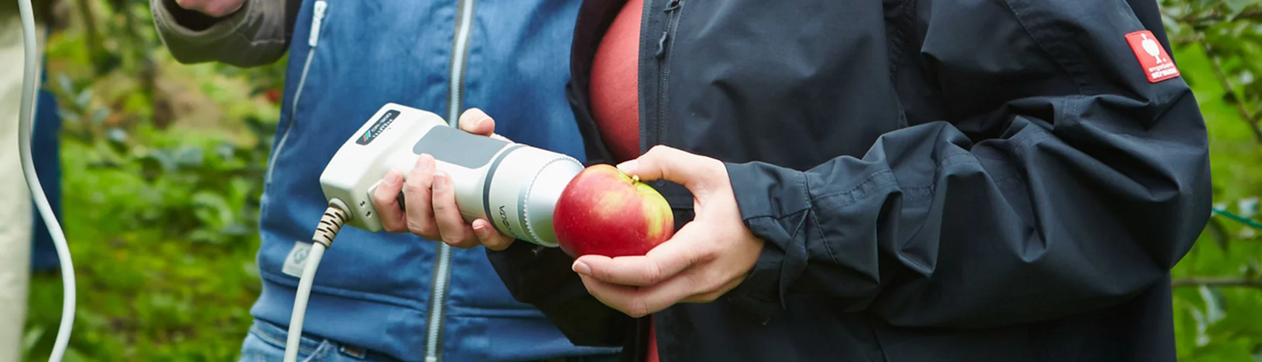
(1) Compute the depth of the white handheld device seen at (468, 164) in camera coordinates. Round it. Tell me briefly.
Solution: Maybe 1.16 metres.
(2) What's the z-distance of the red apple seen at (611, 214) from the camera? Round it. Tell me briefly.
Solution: The red apple seen at (611, 214) sits about 1.07 metres away.
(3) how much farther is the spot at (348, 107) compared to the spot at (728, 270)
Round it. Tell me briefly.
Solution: Roughly 0.44 metres farther from the camera.
